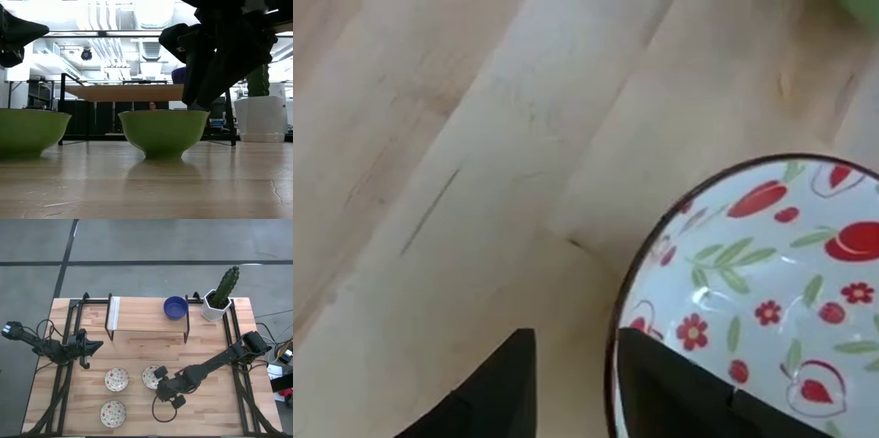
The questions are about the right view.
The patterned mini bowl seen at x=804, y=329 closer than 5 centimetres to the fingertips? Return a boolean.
false
